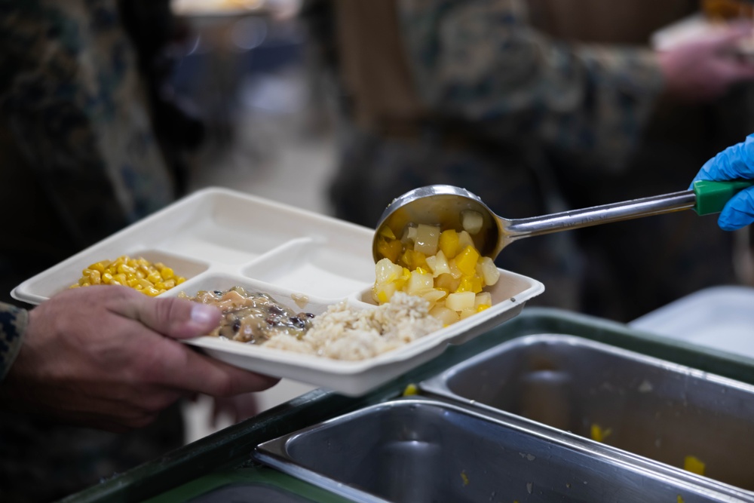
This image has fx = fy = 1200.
**Question:** depth check: the steamed rice beyond the white foam compartment tray at 283,274? Reply YES or NO.
**Answer:** NO.

**Question:** Looking at this photo, is the point at 647,415 or the point at 32,360 farther from where the picture was taken? Answer in a sentence.
**Answer:** Comparing the point at 32,360 and the point at 647,415, the more distant object is the point at 647,415.

**Question:** Where along the depth axis is the point at 29,327, counting from the camera? Answer in a sentence.
**Answer:** The depth of the point at 29,327 is 63.7 cm.

**Question:** Checking: how far is the point at 182,349 from my camera right now? Answer in a sentence.
**Answer:** The estimated depth of the point at 182,349 from the camera is 61.9 cm.

**Question:** Please compute the straight-line distance between the steamed rice at 363,329 and the point at 29,327. Answer in a sentence.
**Answer:** A straight line from the steamed rice at 363,329 to the point at 29,327 would be 17.7 cm long.

**Question:** I want to know how far the white foam compartment tray at 283,274 is from the point at 647,415. Answer in a sentence.
**Answer:** The distance from the white foam compartment tray at 283,274 to the point at 647,415 is 24.4 cm.

